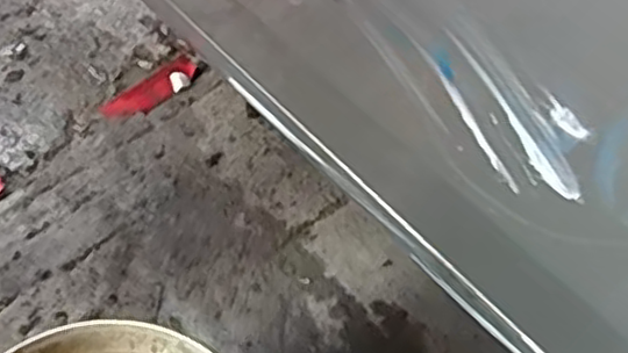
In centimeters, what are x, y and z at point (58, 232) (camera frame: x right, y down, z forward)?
(-31.1, 6.9, 91.6)

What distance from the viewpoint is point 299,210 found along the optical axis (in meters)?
0.946

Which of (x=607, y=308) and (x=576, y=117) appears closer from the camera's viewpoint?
(x=576, y=117)

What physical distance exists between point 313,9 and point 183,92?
2.221 feet

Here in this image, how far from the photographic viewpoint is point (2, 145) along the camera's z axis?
980 millimetres

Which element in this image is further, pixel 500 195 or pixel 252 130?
pixel 252 130

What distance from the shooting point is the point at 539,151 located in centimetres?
32.1

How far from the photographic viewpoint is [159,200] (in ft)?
3.155

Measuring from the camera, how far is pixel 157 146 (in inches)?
39.32

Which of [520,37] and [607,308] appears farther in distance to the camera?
[607,308]

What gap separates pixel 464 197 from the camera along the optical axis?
0.397 meters

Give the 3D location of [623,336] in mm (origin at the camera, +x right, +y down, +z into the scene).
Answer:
(140, 72, 362)

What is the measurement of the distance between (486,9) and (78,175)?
77.5 cm

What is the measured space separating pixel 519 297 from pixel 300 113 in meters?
0.197

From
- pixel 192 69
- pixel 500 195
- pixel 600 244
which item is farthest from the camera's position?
pixel 192 69

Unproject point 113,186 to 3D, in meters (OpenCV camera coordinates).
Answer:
(-0.257, 0.013, 0.967)

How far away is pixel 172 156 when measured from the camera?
99.4cm

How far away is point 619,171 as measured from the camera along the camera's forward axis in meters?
0.290

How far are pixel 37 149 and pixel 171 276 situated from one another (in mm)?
266

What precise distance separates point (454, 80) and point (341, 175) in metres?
0.227

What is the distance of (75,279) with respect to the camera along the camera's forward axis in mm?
873

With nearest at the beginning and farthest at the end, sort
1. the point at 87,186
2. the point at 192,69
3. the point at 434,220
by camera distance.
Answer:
the point at 434,220
the point at 87,186
the point at 192,69

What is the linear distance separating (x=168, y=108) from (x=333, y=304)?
1.173 feet
